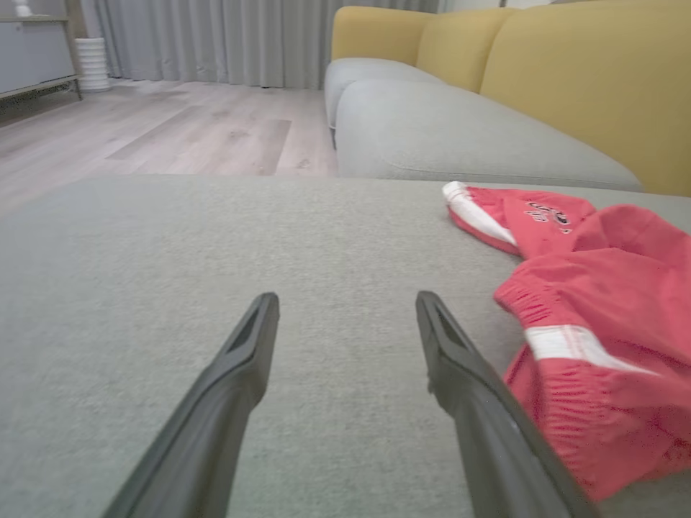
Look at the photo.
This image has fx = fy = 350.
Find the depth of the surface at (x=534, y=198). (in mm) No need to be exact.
349

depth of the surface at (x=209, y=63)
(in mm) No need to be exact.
3294

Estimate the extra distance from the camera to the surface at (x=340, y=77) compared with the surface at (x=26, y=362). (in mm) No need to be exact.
1620

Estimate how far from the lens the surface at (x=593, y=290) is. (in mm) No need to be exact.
187

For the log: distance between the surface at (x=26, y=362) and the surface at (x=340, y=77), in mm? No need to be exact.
1893

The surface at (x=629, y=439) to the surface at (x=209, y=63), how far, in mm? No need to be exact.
3930

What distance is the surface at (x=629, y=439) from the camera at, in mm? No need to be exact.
124

